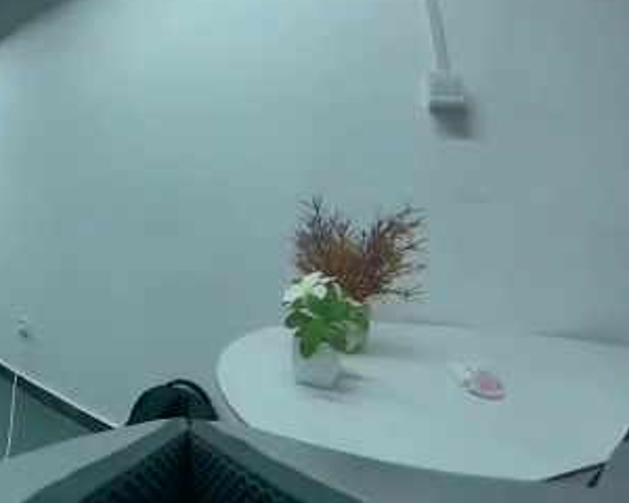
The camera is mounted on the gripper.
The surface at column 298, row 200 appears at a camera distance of 90 centimeters.
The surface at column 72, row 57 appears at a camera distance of 103 centimeters.
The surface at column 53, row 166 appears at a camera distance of 106 centimeters.
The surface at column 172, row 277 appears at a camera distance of 97 centimeters.
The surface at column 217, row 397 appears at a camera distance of 96 centimeters.
